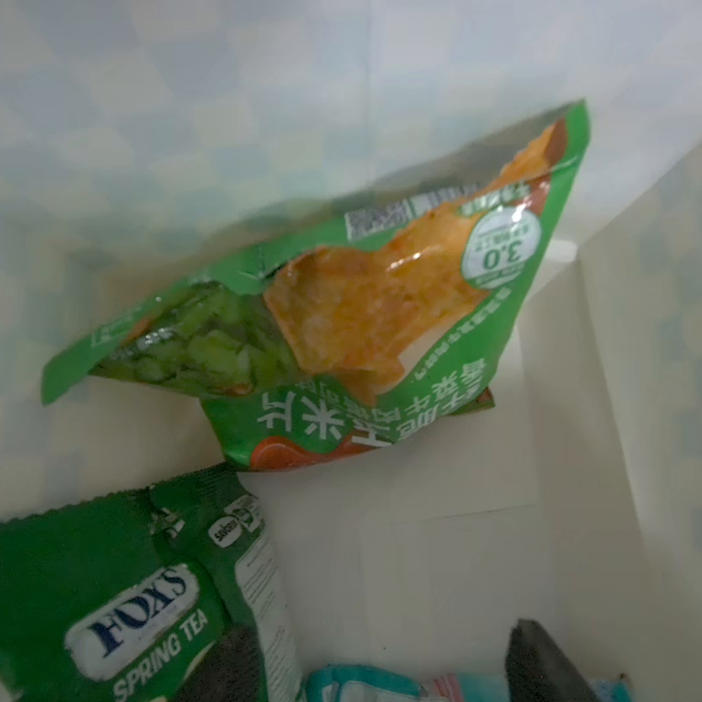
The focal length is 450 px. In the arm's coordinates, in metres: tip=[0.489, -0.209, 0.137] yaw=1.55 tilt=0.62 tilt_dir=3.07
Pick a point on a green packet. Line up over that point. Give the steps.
Green packet: at (105, 589)
Going straight down, the gripper lands at: (373, 547)
Gap right in the picture ≈ -0.066 m
Gap up in the picture ≈ 0.009 m (measured parallel to the ground, though from here the point appears below the landing spot)
Picture right, in the arm's axes = (cos(yaw), sin(yaw)) = (cos(1.55), sin(1.55)) = (0.021, 1.000)
Picture up, in the arm's axes = (-sin(yaw), cos(yaw)) = (-1.000, 0.021)
Move = gap right × picture right + gap up × picture up = -0.066 × (0.021, 1.000) + 0.009 × (-1.000, 0.021) = (-0.010, -0.066) m
Target = tip + move = (0.489, -0.209) + (-0.010, -0.066) = (0.479, -0.275) m
Distance to move = √((-0.010)² + (-0.066)²) = 0.067 m
Lined up to begin with (within 0.02 m)? 0.067 ≥ 0.02, so no
